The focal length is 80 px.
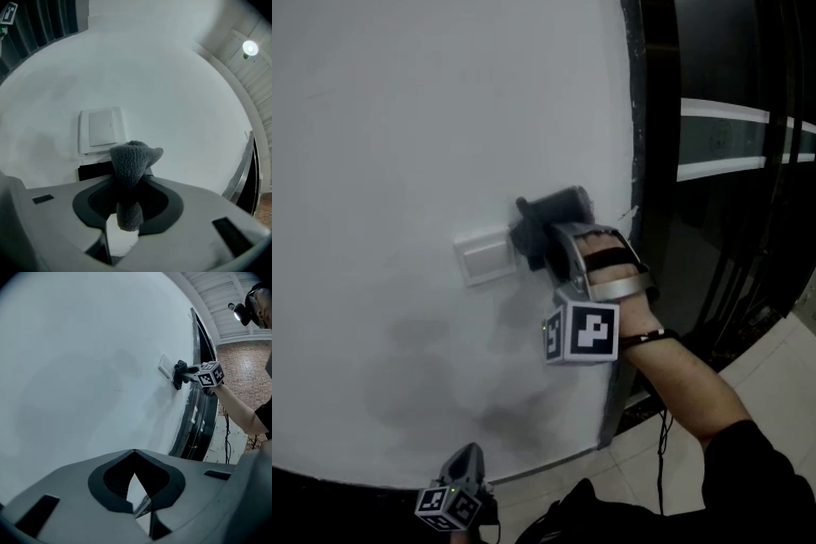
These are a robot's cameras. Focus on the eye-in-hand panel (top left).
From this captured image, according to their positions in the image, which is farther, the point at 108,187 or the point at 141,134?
the point at 141,134

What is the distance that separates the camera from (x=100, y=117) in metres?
0.133

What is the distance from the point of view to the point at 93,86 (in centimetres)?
15.7

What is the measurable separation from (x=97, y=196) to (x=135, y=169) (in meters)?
0.045

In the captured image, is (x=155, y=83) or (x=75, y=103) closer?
(x=75, y=103)

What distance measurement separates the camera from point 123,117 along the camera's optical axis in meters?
0.145

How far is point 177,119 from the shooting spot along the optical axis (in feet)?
0.589

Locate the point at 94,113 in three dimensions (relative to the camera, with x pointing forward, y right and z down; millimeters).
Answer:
(132, -77, -42)

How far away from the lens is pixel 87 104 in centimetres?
14.0

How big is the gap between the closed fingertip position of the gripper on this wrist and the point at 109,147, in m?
0.041

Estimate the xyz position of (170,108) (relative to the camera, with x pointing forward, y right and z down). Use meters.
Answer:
(0.185, 0.086, -0.069)

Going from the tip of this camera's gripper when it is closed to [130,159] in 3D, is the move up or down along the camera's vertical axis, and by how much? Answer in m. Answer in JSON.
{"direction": "up", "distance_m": 0.022}

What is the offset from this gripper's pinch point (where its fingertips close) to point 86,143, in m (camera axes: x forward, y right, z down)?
(0.009, -0.064, -0.034)

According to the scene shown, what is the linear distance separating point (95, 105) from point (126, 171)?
14.0cm

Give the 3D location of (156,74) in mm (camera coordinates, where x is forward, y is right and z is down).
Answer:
(221, 72, -203)

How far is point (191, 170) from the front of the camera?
0.148 metres

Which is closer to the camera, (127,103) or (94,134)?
(94,134)

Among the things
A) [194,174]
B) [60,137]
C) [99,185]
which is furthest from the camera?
[194,174]

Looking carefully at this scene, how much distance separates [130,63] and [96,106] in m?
0.217

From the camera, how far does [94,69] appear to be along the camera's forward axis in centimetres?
17.8

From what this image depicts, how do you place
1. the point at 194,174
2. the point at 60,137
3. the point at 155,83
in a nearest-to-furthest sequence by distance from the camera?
the point at 60,137, the point at 194,174, the point at 155,83

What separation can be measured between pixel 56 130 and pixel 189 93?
0.388m

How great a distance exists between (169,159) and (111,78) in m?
0.236

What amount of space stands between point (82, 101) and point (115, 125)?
0.096 metres

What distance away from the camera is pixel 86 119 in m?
0.127

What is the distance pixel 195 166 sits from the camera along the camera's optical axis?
0.153 m

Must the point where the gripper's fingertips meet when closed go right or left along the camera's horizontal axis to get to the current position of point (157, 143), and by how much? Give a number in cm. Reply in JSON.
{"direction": "right", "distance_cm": 5.9}
